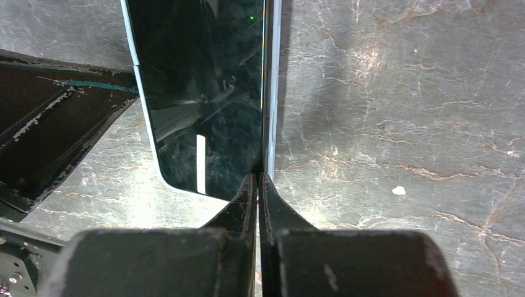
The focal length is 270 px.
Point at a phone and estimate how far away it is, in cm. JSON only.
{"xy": [203, 49], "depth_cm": 12.7}
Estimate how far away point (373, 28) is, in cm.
12.0
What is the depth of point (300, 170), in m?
0.163
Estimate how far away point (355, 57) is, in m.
0.127
